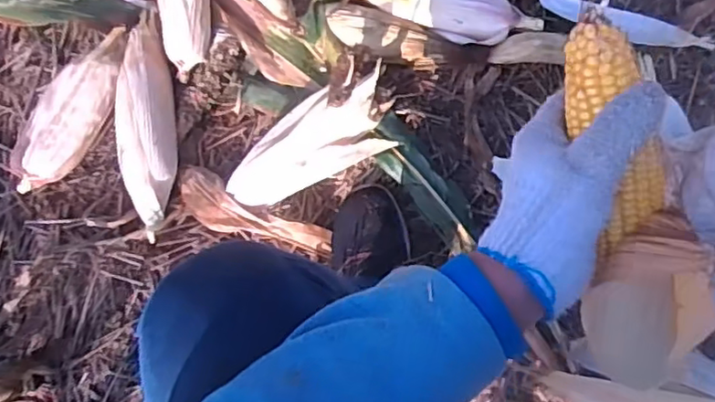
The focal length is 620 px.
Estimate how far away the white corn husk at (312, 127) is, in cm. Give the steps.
Endpoints: (225, 186), (384, 109)
Actual size ≈ 23.0 cm
Size in the image = √((384 - 225)² + (186 - 109)²) = 177 px
Depth = focal length · actual size / size in the image = 620 · 23.0 / 177 = 80.6 cm
